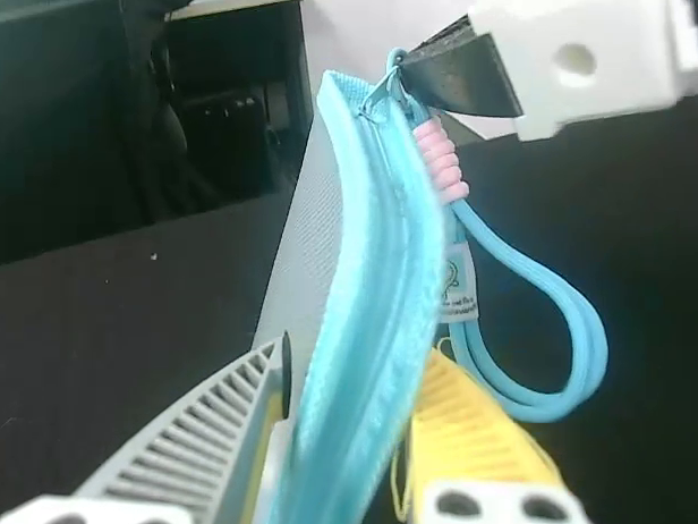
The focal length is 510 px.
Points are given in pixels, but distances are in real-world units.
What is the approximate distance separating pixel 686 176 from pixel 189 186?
75.2cm

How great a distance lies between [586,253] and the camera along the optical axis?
42.6 centimetres

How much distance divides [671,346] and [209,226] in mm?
409

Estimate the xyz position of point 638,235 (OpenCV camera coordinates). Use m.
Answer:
(0.242, -0.022, 0.438)

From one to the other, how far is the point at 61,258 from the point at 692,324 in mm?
538

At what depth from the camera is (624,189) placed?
1.619 feet

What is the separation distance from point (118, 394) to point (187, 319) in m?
0.08

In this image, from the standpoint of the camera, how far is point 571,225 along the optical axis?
458 mm

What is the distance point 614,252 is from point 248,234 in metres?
0.33

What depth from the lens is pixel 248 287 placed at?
44.1cm

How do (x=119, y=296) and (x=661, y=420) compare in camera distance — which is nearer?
(x=661, y=420)

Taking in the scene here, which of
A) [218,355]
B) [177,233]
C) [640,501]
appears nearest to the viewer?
[640,501]

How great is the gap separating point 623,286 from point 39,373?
0.44 metres

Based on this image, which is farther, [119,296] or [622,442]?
[119,296]

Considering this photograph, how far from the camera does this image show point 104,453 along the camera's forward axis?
1.057 ft

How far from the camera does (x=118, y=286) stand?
1.506 feet

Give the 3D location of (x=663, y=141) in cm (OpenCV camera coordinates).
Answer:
(33.5, -12.9, 55.7)

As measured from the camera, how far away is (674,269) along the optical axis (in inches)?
15.78

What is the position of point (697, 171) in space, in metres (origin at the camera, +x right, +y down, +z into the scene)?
(0.337, -0.087, 0.505)

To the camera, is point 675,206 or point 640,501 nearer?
point 640,501

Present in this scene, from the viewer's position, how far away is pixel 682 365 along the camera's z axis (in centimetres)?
33.3

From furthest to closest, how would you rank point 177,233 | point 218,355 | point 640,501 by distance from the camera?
point 177,233
point 218,355
point 640,501

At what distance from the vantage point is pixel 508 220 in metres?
0.47
